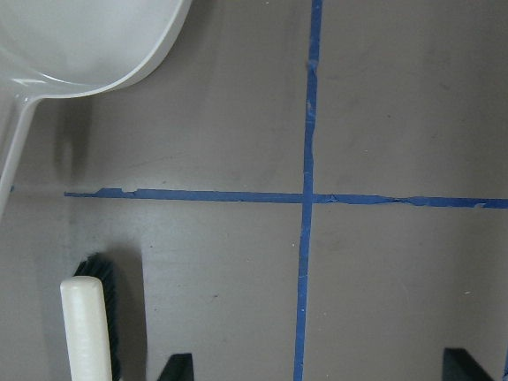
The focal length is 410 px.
The along-axis distance from the fingertips to the white dustpan works out to 10.0 in.
Going by the hand-eye camera, the hand must shift toward the white dustpan up.
In this image, the white dustpan sits on the gripper's left.
